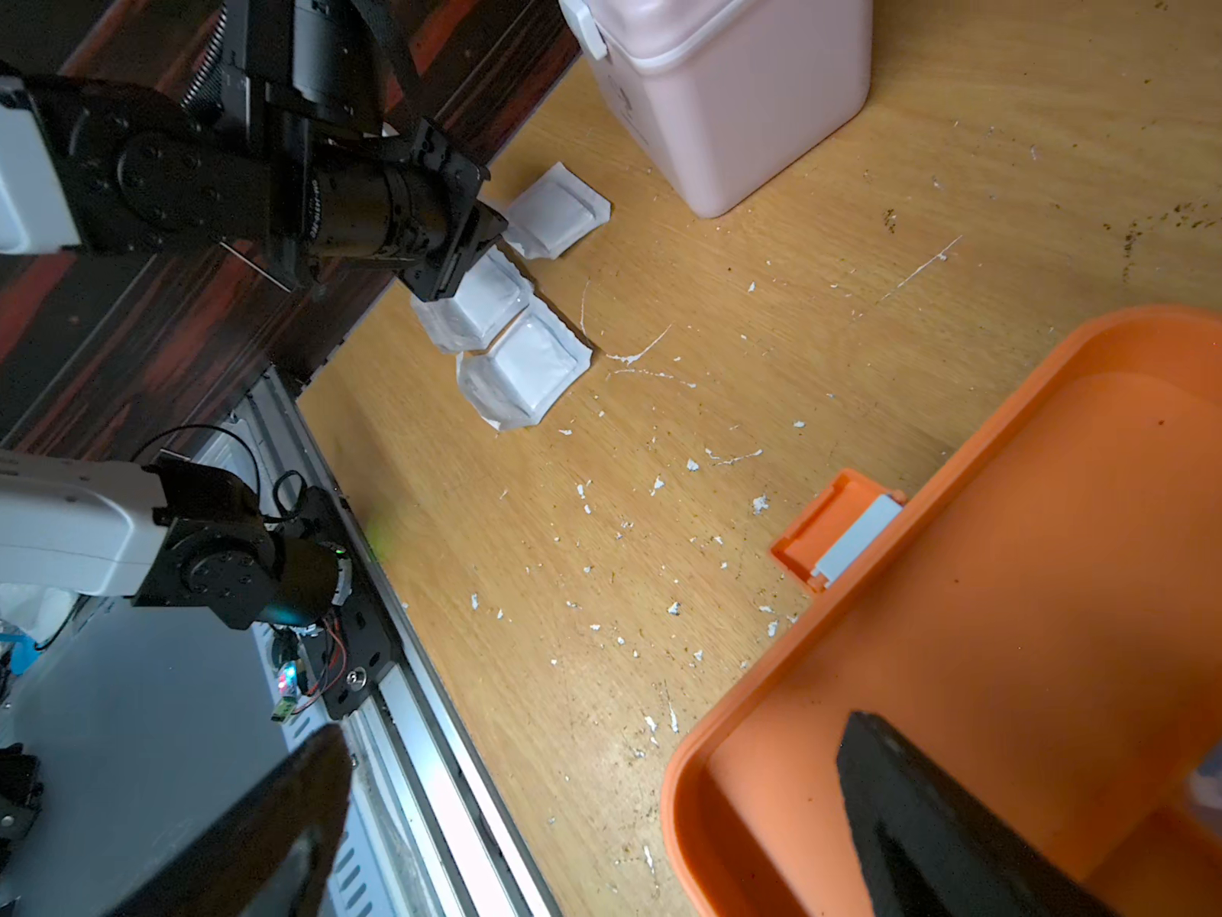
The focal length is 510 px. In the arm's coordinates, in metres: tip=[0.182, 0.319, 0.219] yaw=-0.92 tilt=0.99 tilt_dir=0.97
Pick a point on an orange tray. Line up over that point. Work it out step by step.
Orange tray: pixel (1070, 616)
Where the gripper would land: (704, 738)
Offset right in the picture ≈ 0.108 m
Offset up in the picture ≈ 0.032 m
Picture right, in the arm's axes = (cos(yaw), sin(yaw)) = (cos(-0.92), sin(-0.92)) = (0.606, -0.796)
Picture up, in the arm's axes = (-sin(yaw), cos(yaw)) = (0.796, 0.606)
Move = offset right × picture right + offset up × picture up = 0.108 × (0.606, -0.796) + 0.032 × (0.796, 0.606) = (0.091, -0.067) m
New position = tip + move = (0.182, 0.319) + (0.091, -0.067) = (0.273, 0.252) m
Length of the move = √(0.091² + (-0.067)²) = 0.113 m
Lined up already (within 0.02 m)? 0.113 ≥ 0.02, so no
